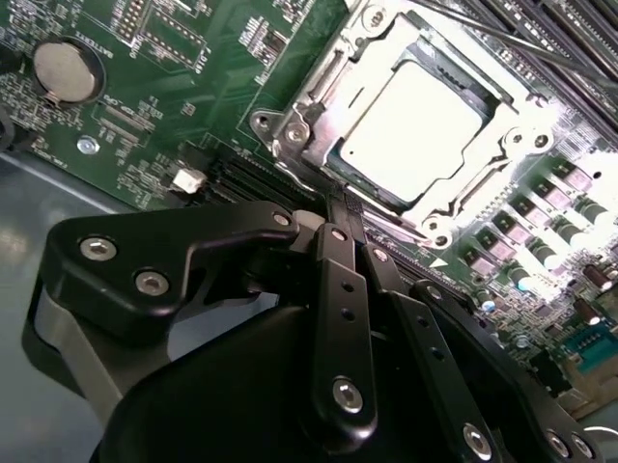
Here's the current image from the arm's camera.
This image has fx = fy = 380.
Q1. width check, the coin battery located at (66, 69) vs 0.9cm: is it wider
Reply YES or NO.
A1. YES

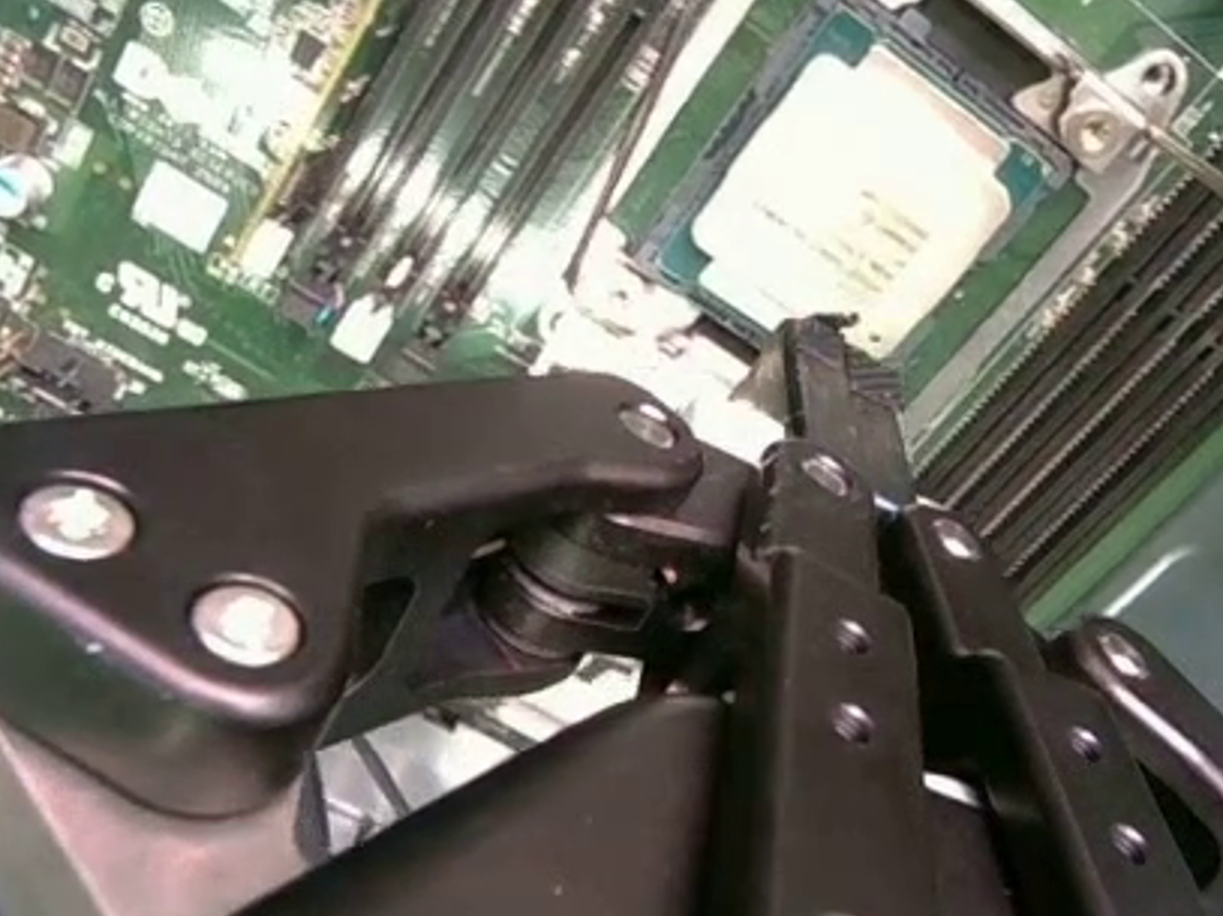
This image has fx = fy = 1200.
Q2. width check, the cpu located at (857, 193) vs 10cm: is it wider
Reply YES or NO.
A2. NO

